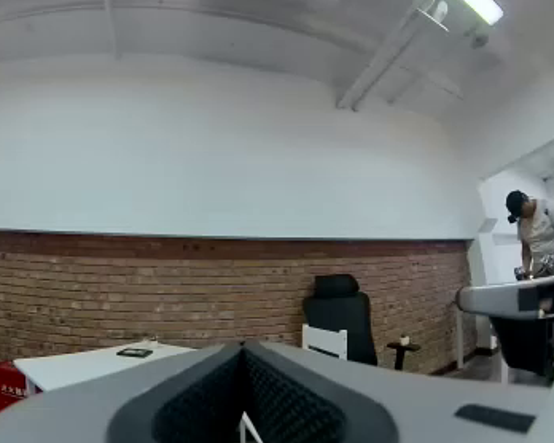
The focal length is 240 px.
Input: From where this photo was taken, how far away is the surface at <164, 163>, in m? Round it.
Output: 1.49 m.
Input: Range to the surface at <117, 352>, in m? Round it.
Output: 0.93 m.
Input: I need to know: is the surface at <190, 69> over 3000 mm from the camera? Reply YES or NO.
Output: NO.
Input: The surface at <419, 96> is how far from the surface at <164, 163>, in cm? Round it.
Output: 296 cm.
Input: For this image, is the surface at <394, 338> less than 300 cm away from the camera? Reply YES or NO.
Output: YES.
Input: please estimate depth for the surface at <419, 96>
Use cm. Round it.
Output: 259 cm.
